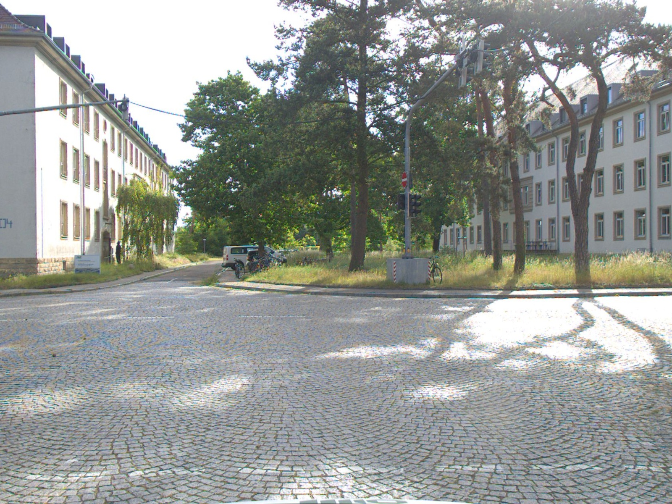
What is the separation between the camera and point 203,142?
160ft

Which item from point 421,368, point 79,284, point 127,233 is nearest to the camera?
point 421,368

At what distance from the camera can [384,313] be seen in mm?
16275

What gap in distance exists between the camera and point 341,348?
414 inches

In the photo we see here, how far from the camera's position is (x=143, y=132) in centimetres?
7564

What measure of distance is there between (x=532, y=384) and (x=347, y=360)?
256 centimetres

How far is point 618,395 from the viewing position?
24.1 feet

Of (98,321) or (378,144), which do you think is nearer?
(98,321)

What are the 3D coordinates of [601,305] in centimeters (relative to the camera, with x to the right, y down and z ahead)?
(717, 137, 1851)

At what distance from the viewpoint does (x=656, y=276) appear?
25.9 metres

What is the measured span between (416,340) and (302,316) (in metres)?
4.63

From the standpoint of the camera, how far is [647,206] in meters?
50.3

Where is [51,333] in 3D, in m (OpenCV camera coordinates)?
(-5.36, 1.47, 12.63)

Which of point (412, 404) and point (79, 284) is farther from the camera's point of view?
point (79, 284)

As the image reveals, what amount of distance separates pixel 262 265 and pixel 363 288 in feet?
44.9

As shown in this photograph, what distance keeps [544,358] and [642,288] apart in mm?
16532

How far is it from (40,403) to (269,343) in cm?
484

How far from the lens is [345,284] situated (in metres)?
26.7

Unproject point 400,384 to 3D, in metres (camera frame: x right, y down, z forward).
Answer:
(0.73, 1.44, 7.75)

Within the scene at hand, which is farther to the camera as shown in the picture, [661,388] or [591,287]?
[591,287]

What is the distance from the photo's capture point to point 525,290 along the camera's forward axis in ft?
79.9

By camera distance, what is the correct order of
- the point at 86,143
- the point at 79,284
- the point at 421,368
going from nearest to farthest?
the point at 421,368
the point at 79,284
the point at 86,143

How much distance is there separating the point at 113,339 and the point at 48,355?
1785 millimetres
